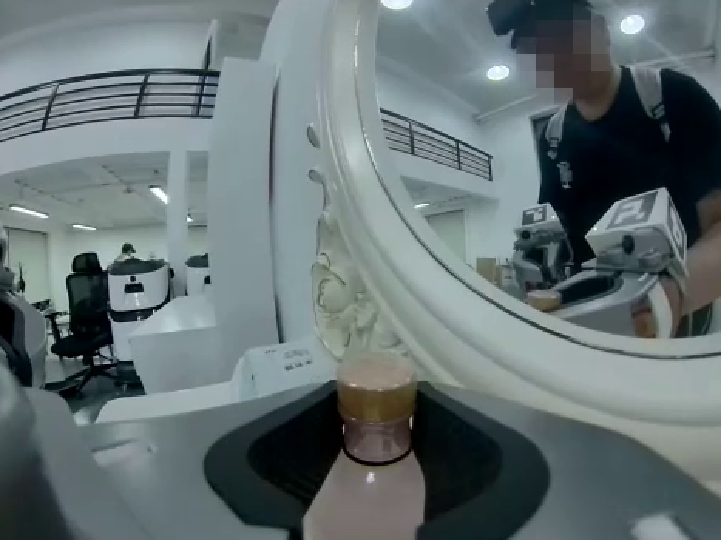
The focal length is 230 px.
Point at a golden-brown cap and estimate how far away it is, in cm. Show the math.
Position in the image: (375, 384)
Opposite edges: (338, 387), (416, 387)
Size in pixels = 416 - 338 = 78 px
True size ≈ 3.0 cm
Distance = focal length × true size / size in pixels = 230 × 3.0 / 78 = 8.8 cm
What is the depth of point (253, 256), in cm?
83.6
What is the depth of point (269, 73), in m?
0.78
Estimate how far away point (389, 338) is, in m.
0.19
